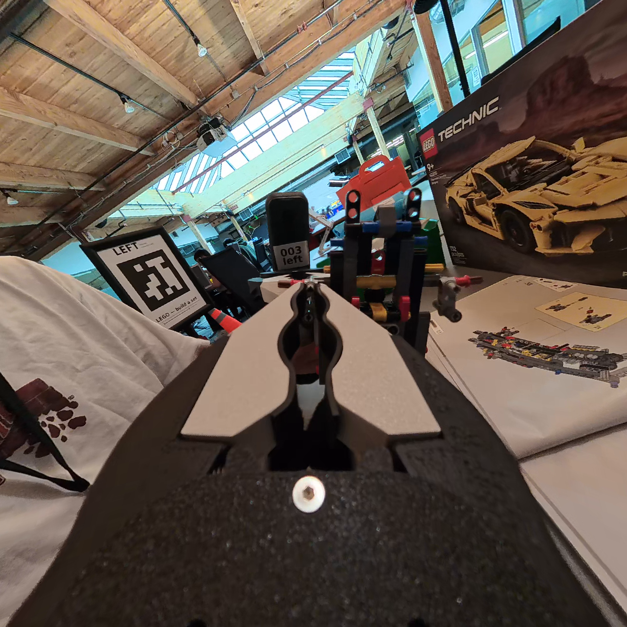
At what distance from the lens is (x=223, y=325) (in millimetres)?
2639

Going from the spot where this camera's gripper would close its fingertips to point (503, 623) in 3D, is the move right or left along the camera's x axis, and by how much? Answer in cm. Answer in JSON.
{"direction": "right", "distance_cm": 2.7}

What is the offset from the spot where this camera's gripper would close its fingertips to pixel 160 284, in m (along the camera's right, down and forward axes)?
(-0.458, -0.071, 0.638)

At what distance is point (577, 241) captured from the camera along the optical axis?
0.306m

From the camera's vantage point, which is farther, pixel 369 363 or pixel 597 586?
pixel 597 586

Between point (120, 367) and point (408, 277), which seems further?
point (120, 367)

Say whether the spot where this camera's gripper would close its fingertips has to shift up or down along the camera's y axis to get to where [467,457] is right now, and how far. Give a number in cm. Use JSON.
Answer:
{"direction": "down", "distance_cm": 4.8}

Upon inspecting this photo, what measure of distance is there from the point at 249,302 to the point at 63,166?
15.897 feet

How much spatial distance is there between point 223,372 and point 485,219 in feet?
1.562

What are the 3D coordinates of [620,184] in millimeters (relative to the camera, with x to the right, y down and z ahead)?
(288, -121, 247)

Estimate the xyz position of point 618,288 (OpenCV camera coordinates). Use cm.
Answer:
(33.8, -2.8, 29.1)

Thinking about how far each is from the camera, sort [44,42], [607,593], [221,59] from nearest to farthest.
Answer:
[607,593]
[44,42]
[221,59]

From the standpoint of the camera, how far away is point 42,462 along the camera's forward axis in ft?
0.860

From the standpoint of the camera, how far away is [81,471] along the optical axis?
279mm

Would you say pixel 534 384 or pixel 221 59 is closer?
pixel 534 384

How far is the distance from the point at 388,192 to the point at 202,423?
59.63 inches

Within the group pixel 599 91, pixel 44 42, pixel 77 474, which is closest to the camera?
pixel 599 91

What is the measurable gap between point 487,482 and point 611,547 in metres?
0.178

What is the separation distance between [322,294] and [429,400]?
66 millimetres

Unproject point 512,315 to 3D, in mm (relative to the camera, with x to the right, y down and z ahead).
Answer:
(255, 3, 337)

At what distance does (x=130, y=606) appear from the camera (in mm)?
38

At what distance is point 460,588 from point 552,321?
35.2 centimetres

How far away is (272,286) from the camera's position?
0.196 metres

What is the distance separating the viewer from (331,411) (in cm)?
7.1

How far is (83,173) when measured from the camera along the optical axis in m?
4.430

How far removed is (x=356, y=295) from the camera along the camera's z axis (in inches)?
5.99

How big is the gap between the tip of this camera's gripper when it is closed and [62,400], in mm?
336
